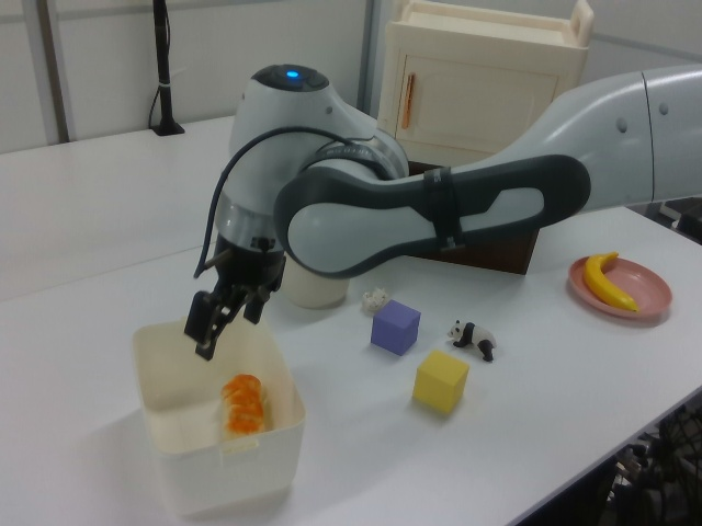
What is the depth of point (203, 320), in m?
0.71
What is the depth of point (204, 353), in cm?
76.4
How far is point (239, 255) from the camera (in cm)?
69.5
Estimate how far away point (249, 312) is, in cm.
84.4
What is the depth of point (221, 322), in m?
0.75
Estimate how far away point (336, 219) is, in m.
0.54
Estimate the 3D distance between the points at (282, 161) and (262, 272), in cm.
14.3
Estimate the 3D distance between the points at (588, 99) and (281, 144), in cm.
26.5
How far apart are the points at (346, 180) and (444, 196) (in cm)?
8.3
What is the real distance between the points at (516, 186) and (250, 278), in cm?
31.7
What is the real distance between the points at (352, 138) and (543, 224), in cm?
19.3
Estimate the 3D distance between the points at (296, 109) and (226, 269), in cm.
20.4
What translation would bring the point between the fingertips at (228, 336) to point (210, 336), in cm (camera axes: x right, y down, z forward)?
-0.8, -0.8, -7.1
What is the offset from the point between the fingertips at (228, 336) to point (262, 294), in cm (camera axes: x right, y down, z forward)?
4.5, -5.3, -2.6
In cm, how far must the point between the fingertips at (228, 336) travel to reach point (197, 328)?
8.1
